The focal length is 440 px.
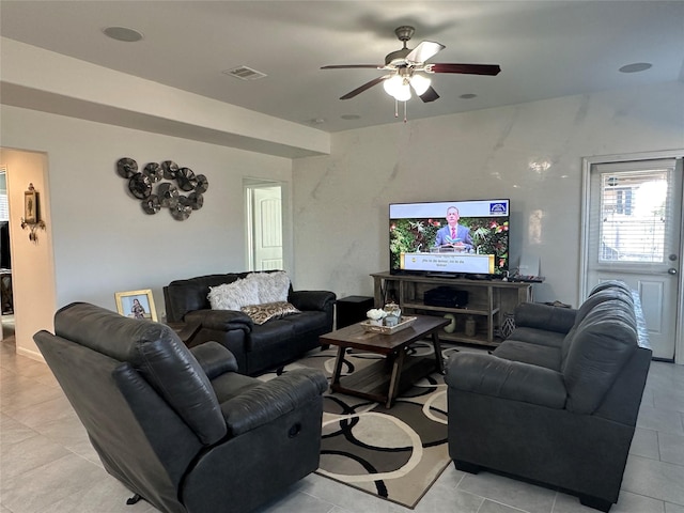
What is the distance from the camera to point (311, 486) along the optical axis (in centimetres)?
234

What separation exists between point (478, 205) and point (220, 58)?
3043 mm

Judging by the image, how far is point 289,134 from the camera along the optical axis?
558cm

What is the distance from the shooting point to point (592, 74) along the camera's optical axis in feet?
12.9

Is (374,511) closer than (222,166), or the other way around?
(374,511)

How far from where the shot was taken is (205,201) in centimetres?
544

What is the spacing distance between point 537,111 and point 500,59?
1529 millimetres

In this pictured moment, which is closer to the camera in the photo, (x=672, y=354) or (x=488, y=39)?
(x=488, y=39)

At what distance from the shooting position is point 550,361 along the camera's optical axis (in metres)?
2.85

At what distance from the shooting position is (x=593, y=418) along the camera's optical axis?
2045mm

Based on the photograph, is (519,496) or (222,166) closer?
(519,496)

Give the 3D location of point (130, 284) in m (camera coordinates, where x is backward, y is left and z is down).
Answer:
(-4.68, 2.24, 0.30)

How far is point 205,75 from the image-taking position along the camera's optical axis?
12.6ft

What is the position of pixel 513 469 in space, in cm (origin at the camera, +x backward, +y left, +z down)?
(-227, -89, 110)

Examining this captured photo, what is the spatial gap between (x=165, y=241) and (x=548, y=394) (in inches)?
167

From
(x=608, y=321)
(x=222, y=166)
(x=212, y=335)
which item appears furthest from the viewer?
(x=222, y=166)

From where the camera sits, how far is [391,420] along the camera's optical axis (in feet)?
10.1

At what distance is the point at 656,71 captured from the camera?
3865mm

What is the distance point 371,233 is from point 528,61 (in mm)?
3004

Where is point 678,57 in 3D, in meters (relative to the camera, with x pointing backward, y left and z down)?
(-3.52, -2.69, -1.59)

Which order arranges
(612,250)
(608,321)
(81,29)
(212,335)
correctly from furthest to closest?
(612,250) → (212,335) → (81,29) → (608,321)

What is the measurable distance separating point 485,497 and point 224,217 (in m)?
4.48

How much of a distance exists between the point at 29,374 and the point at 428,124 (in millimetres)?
5079
